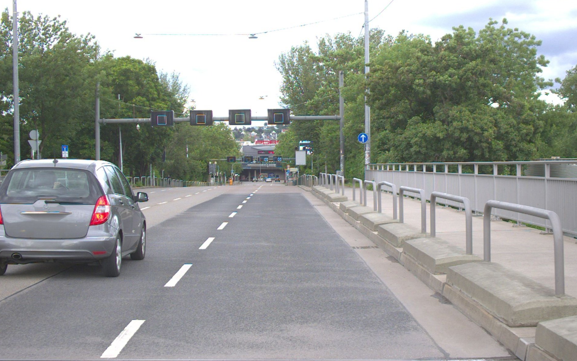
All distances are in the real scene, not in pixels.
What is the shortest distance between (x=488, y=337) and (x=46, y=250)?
584 cm

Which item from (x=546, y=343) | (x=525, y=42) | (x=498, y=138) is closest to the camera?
(x=546, y=343)

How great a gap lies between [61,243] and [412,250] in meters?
5.65

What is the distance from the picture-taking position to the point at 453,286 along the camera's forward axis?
1197 cm

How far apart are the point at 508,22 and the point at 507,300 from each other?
68.9 m

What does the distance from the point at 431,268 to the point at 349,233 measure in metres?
10.1

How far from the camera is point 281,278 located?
14.0m

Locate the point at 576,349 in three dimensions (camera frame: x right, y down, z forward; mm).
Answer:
(1916, 1114, 6963)

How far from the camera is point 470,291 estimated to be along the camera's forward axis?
1090 centimetres

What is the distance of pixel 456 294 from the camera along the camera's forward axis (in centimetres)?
1139

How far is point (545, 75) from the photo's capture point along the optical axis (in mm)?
73066

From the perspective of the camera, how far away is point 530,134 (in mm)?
49513

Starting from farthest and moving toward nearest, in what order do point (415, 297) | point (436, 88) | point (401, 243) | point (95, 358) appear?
point (436, 88)
point (401, 243)
point (415, 297)
point (95, 358)

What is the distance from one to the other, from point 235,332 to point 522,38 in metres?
67.1

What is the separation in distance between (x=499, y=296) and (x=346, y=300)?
8.42 feet

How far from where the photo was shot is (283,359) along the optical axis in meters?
8.25

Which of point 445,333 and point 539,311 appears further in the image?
point 445,333

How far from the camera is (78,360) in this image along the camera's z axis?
8204 millimetres

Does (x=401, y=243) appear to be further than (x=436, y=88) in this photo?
No

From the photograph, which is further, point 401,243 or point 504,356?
point 401,243

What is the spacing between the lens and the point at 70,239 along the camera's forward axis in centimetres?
1278

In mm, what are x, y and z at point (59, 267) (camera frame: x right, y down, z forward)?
(-2816, 1059, 12892)

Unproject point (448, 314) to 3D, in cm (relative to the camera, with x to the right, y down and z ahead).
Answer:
(163, 135, 1067)
